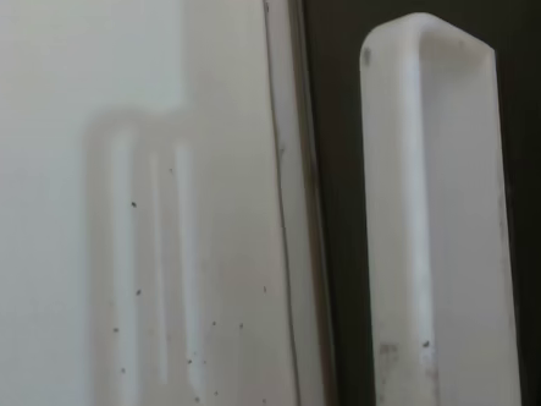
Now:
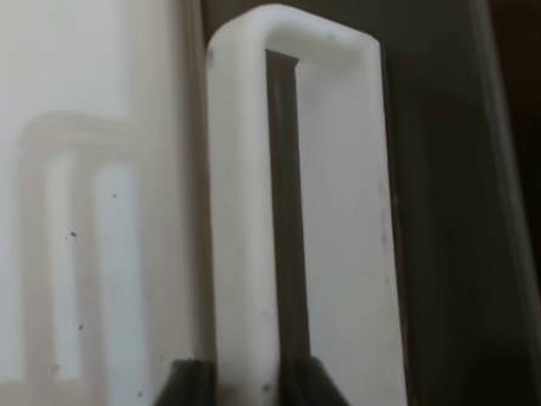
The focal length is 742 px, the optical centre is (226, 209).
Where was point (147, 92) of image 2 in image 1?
[201, 73]
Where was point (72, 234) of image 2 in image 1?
[132, 204]
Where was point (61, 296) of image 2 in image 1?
[122, 263]
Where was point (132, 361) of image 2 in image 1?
[185, 329]
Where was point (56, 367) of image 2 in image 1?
[117, 330]
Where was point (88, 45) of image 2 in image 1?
[149, 26]
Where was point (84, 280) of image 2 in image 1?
[143, 250]
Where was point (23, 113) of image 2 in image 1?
[90, 87]
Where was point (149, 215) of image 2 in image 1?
[202, 191]
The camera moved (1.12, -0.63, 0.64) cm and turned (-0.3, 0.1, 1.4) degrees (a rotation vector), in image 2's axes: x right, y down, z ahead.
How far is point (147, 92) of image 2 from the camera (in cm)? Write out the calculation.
Match in image 1: (201, 73)
Lens distortion: small
Corrected for the turn = (201, 73) rotated by (0.3, -0.1, -1.4) degrees = (196, 70)
Shift in x = 196 − 147 = 49 px
Pixels from centre = 196 − 226 = -30 px
Depth = (focal length × move right − pixels from centre × move ahead) ÷ shift = (742 × 1.12 − (-30) × 0.64) ÷ 49 = (831.04 − (-19.2)) ÷ 49 = 850.24 ÷ 49 = 17.4 cm
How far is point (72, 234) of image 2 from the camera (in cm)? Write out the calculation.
Match in image 1: (132, 204)
Lens distortion: small
Corrected for the turn = (132, 204) rotated by (0.3, -0.1, -1.4) degrees = (131, 202)
Shift in x = 131 − 72 = 59 px
Pixels from centre = 131 − 226 = -95 px
Depth = (focal length × move right − pixels from centre × move ahead) ÷ shift = (742 × 1.12 − (-95) × 0.64) ÷ 59 = (831.04 − (-60.8)) ÷ 59 = 891.84 ÷ 59 = 15.1 cm
